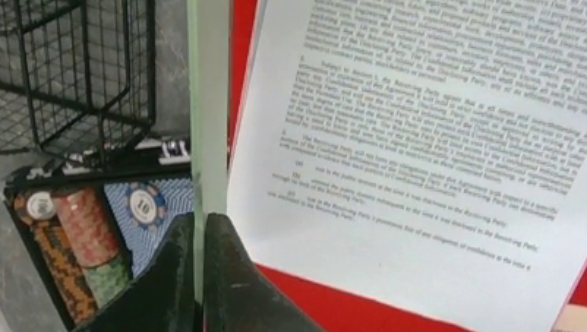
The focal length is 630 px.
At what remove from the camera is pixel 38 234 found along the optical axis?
0.540m

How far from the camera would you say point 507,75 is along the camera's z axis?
1.144 feet

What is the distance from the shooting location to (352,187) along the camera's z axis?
0.395 meters

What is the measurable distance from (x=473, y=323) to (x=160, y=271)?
13.76 inches

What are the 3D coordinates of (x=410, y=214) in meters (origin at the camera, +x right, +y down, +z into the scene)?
(0.069, 0.029, 0.395)

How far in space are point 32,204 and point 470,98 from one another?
0.370 meters

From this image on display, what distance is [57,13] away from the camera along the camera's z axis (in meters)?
0.423

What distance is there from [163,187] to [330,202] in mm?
140

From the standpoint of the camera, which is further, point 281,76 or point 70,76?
point 70,76

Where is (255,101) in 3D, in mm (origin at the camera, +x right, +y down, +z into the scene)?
(-24, -39, 385)

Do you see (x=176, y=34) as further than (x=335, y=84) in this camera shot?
Yes

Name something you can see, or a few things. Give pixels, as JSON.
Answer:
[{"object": "green clipboard", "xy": [210, 15]}]

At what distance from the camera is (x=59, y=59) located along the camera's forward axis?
0.486 metres

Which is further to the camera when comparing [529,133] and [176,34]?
[176,34]

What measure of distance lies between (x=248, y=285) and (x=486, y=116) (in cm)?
28.8

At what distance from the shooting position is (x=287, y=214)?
1.348 feet

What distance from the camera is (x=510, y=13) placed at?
1.102 feet

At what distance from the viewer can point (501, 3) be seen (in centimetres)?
33.5
